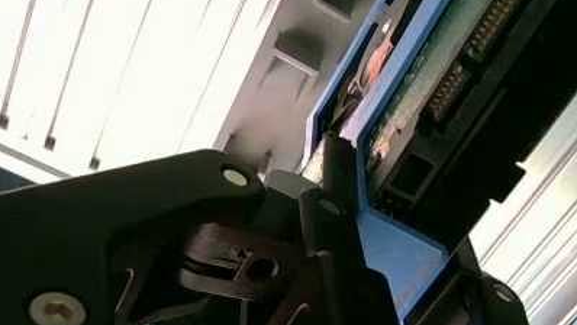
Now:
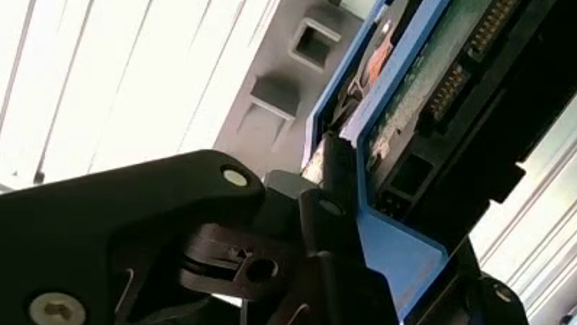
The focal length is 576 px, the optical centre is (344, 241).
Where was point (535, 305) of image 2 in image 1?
[560, 278]
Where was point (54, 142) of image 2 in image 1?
[64, 107]
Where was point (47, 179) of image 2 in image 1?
[57, 147]
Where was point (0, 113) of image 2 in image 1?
[11, 73]
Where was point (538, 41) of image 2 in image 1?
moved
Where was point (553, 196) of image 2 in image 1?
out of view
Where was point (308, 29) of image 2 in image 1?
out of view
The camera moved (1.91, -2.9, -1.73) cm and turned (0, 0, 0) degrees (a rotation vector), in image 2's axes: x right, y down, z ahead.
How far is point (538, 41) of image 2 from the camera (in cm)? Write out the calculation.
In image 1: it moved, so can't triangulate
Depth ~ 11.4 cm
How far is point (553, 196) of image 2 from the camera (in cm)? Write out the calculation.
In image 1: out of view, so can't triangulate
Depth ~ 51.9 cm
